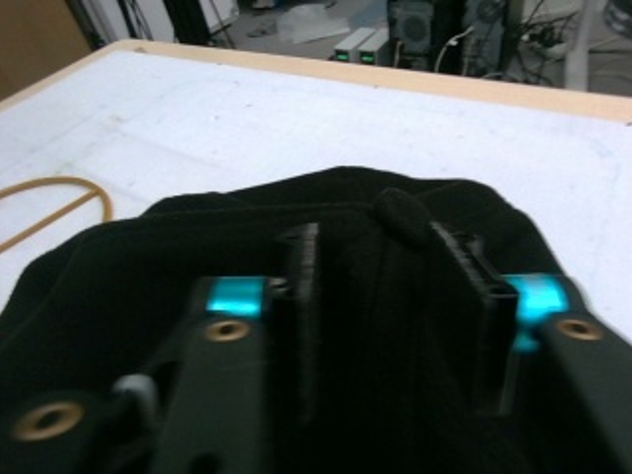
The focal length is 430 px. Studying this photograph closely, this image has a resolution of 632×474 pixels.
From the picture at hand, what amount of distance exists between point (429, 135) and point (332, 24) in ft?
7.438

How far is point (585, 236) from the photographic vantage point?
230 mm

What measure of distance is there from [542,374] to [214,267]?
0.118 meters

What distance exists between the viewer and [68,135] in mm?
421

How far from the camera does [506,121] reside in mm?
315

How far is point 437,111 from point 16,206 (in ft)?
1.130

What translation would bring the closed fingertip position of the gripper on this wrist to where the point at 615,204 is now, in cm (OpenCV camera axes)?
(16.1, -2.7, 13.0)

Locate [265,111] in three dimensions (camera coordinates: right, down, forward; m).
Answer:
(-0.045, -0.113, 0.388)

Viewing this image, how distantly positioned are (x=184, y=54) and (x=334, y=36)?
184.1 cm

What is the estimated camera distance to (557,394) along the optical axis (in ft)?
0.198

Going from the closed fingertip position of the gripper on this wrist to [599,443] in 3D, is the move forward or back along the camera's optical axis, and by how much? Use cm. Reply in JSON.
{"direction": "back", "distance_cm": 6.3}

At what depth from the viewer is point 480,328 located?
0.075 meters

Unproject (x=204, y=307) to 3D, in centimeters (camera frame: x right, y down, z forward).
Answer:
(-2.0, 1.3, 7.8)

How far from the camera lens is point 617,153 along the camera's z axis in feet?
0.892

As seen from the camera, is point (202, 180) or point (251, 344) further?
point (202, 180)

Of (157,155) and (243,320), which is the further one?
(157,155)

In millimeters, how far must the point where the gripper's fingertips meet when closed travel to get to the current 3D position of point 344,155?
219

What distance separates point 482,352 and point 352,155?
0.839ft

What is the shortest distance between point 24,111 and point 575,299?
568 millimetres

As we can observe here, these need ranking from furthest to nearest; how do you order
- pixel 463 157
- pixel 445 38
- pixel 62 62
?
pixel 62 62 > pixel 445 38 > pixel 463 157

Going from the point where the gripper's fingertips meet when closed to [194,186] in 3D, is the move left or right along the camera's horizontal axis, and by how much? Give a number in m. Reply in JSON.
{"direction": "left", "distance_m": 0.103}

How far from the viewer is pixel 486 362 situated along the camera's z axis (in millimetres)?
76

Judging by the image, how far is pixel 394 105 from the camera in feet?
1.174

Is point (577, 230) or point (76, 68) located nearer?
point (577, 230)

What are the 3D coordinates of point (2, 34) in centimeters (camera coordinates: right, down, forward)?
(-112.6, -73.0, 156.7)

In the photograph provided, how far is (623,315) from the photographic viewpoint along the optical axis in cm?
19.4

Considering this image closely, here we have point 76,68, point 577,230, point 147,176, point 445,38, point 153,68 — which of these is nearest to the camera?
point 577,230
